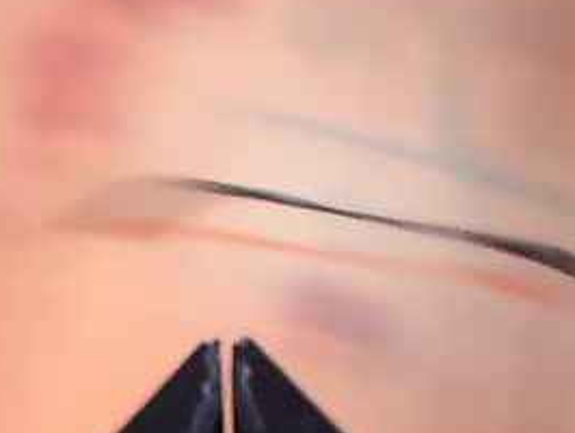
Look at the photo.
<question>How much distance separates the camera from the point at column 573, row 42? Answer in mm. Answer in a sentence.</question>
<answer>It's roughly 318 mm from the lens.</answer>
<question>How much distance separates the camera from the point at column 163, row 217? Answer in mm. Answer in a sentence.</question>
<answer>It's roughly 299 mm from the lens.</answer>
<question>How much distance separates the camera from the point at column 498, row 330? Answer in mm. Answer in a sentence.</question>
<answer>It's roughly 291 mm from the lens.</answer>
